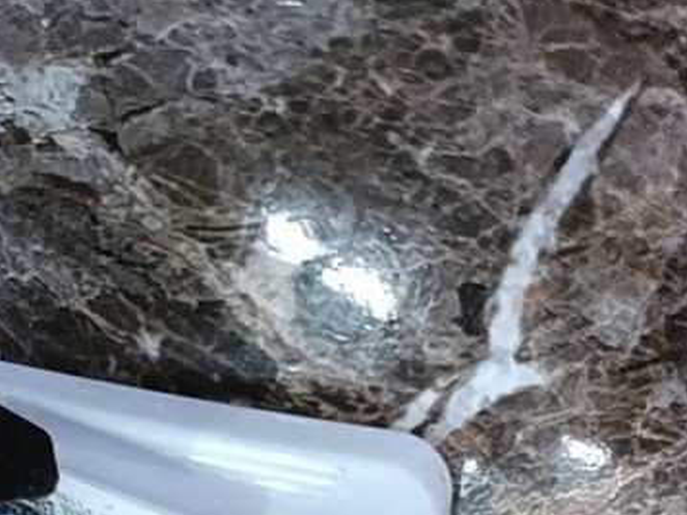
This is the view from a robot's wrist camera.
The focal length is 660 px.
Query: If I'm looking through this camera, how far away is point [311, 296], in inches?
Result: 4.2
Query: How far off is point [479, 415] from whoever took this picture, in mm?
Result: 105
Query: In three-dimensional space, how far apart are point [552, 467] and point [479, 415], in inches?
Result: 0.6
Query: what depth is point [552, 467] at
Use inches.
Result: 4.1
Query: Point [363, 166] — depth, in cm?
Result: 9.9
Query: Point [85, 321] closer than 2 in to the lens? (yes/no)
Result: No
